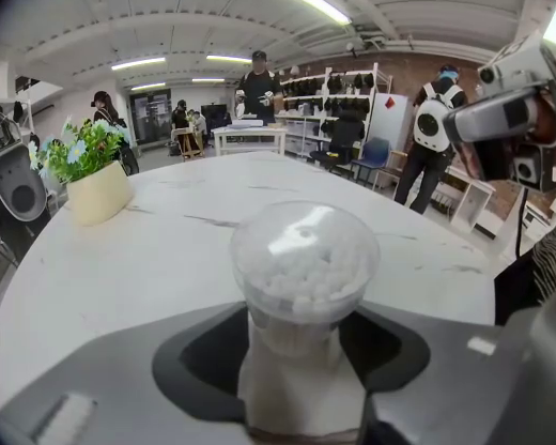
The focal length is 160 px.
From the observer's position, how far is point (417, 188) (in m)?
1.931

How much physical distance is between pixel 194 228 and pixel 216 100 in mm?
6916

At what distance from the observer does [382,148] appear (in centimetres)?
207.3

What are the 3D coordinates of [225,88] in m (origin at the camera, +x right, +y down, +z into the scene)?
(-2.011, -4.934, 4.775)

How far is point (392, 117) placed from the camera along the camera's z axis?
181.3cm

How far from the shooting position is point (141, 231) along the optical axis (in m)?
0.171

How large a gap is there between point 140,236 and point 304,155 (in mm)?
3932

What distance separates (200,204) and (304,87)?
404.9 centimetres

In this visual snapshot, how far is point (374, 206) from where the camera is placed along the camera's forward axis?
0.240m

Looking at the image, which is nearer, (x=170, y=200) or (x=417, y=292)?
(x=417, y=292)

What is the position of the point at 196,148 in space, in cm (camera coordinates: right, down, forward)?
(-194.7, -175.3, 340.3)

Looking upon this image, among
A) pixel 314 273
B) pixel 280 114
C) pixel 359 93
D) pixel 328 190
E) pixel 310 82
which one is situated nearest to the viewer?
pixel 314 273

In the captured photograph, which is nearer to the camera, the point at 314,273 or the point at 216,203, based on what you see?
the point at 314,273

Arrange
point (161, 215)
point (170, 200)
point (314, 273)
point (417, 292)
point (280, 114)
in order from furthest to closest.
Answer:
point (280, 114) > point (170, 200) > point (161, 215) > point (417, 292) > point (314, 273)

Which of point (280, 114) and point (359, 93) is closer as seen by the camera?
point (359, 93)

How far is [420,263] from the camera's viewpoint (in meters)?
0.135

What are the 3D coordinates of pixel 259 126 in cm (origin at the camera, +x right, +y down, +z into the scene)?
(-22.9, -112.1, 171.6)

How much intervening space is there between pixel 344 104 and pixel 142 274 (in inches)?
130.63

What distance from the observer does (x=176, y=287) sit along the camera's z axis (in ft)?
0.379

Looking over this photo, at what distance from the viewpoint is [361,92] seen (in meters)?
2.056

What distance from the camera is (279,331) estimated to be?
6.0 centimetres

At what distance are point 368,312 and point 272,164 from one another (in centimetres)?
42.1
